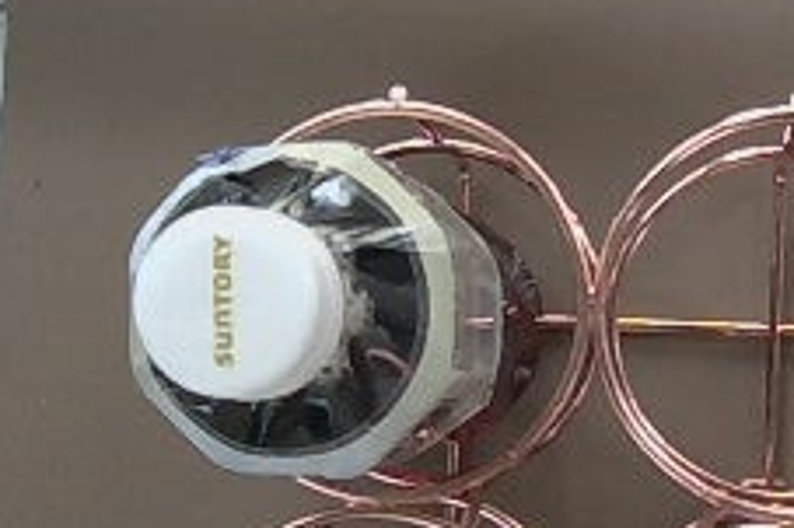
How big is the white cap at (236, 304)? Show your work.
True size ≈ 3.3 cm
Edge pixels: (134, 304), (344, 304)
Apparent size = 344 - 134 = 210 px
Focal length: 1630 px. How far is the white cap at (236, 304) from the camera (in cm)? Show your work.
Depth = focal length * true size / apparent size = 1630 * 3.3 / 210 = 25.6 cm
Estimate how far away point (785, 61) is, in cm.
45.5
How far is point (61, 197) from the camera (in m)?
0.473
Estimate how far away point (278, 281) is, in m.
0.255
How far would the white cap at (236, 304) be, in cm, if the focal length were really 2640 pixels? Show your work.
Depth = focal length * true size / apparent size = 2640 * 3.3 / 210 = 41.5 cm
